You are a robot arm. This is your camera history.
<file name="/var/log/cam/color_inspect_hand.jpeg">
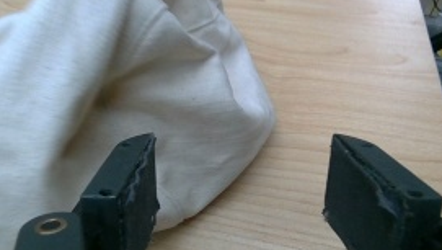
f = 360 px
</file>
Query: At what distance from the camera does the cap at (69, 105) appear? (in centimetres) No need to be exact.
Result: 14 cm
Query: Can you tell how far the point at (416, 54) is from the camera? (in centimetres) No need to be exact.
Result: 27 cm
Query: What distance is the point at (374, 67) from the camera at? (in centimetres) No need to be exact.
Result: 26 cm
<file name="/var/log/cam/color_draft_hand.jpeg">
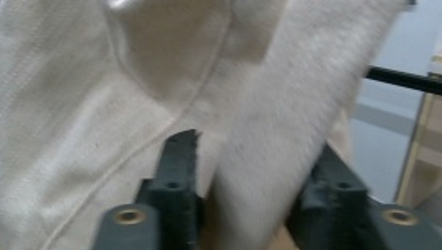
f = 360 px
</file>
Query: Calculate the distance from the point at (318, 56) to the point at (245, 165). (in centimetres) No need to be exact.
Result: 3 cm
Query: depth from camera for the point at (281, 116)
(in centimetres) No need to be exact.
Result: 9 cm
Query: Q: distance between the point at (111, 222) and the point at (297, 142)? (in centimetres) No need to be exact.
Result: 5 cm
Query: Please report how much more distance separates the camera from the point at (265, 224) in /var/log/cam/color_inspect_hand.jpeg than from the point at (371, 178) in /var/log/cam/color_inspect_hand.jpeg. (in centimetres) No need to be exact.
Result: 10 cm
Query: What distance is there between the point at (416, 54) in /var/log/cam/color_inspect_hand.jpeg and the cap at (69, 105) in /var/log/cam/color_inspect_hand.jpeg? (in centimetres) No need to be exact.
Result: 25 cm
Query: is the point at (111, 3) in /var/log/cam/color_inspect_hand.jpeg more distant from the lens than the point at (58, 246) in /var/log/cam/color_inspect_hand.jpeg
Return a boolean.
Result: True
